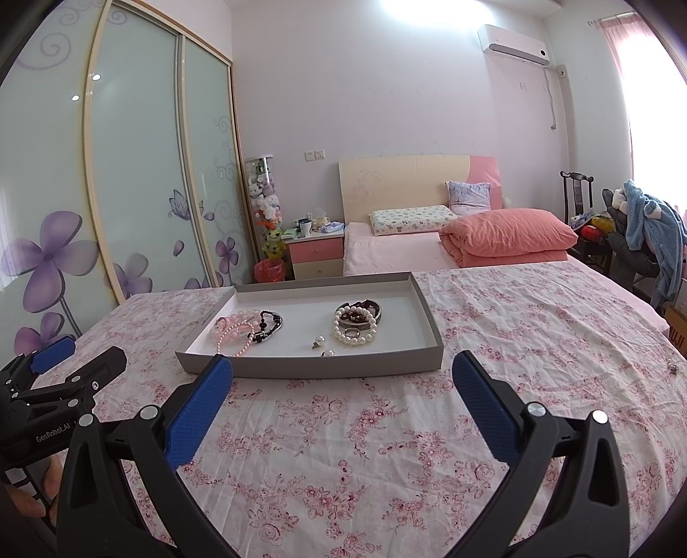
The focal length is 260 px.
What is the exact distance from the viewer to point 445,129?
6.533 feet

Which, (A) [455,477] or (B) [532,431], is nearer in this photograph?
(B) [532,431]

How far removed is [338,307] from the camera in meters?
0.39

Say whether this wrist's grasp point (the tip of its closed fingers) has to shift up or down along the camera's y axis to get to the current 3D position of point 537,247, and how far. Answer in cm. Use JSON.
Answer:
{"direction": "up", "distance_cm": 18.8}

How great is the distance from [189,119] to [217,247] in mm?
956

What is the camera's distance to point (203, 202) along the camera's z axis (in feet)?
5.18

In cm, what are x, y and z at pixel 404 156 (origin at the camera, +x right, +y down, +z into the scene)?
(52.4, -104.7, 206.3)

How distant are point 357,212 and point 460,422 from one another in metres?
2.16

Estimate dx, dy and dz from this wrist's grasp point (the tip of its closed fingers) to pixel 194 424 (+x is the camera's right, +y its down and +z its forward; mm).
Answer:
(-50, 11, -63)

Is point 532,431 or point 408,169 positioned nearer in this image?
point 532,431

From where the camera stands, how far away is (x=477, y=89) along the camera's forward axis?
5.870 ft

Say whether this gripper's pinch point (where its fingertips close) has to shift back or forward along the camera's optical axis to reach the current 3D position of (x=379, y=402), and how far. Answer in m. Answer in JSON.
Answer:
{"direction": "forward", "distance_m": 0.110}

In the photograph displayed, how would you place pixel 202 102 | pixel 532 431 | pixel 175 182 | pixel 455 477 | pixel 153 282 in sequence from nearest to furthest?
1. pixel 532 431
2. pixel 455 477
3. pixel 153 282
4. pixel 175 182
5. pixel 202 102

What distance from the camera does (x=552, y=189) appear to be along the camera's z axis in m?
2.10

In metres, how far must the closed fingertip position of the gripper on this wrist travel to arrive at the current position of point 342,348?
0.20

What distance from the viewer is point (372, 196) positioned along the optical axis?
218.6cm

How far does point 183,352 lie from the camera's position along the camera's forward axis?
0.976 feet

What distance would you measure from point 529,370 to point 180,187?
176.2cm

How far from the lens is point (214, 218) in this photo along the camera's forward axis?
1726 millimetres

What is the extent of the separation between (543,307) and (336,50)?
255.0cm

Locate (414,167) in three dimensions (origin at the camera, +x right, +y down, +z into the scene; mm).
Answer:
(620, -957, 2087)

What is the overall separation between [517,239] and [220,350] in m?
1.26

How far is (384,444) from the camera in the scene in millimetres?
192

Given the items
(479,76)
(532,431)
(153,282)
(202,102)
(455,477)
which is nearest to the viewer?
(532,431)

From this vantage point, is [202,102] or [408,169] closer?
[202,102]

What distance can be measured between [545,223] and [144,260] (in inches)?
79.99

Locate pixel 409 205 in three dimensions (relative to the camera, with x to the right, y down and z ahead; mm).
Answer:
(575, -632, 2194)
